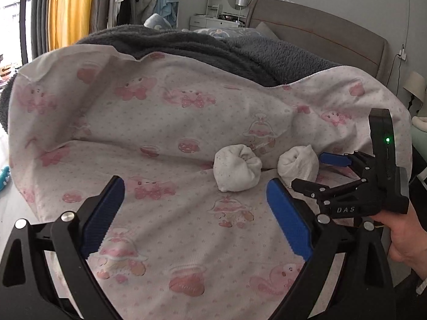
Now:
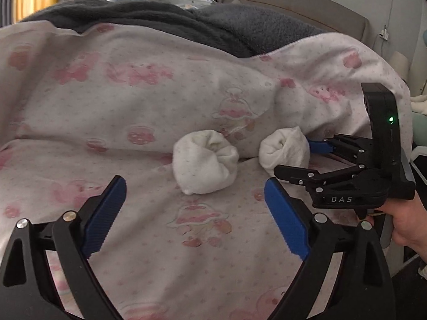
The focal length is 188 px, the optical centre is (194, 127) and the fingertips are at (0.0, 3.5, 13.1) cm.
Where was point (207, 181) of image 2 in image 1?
[238, 181]
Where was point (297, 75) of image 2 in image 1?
[312, 102]
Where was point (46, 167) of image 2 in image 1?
[105, 165]
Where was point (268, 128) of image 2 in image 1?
[286, 146]
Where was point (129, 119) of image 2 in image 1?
[181, 133]
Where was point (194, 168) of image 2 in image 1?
[230, 171]
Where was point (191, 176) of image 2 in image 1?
[227, 176]
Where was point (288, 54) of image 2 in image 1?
[305, 85]
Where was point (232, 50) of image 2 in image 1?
[259, 80]
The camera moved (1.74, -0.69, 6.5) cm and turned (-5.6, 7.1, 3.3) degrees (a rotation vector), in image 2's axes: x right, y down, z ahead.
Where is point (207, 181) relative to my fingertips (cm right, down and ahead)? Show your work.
In image 1: (238, 181)
Lens distortion: too large to triangulate
Depth ~ 16.0 cm
Right of the camera ~ 1.1 cm
Down from the camera ~ 4.8 cm
From the fingertips = (right, down, depth) - fingertips = (1.1, 4.8, 16.0) - (0.0, 3.5, 13.1) = (1.1, 1.3, 2.9) cm
Is that point where the fingertips would close? no
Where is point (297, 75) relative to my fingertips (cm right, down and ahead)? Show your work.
In image 1: (312, 102)
Lens distortion: too large to triangulate
Depth ~ 26.0 cm
Right of the camera ~ 16.3 cm
Down from the camera ~ -8.2 cm
From the fingertips = (right, down, depth) - fingertips = (16.3, -8.2, 26.0) - (0.0, 3.5, 13.1) = (16.3, -11.7, 12.9) cm
Is that point where the fingertips would close? no
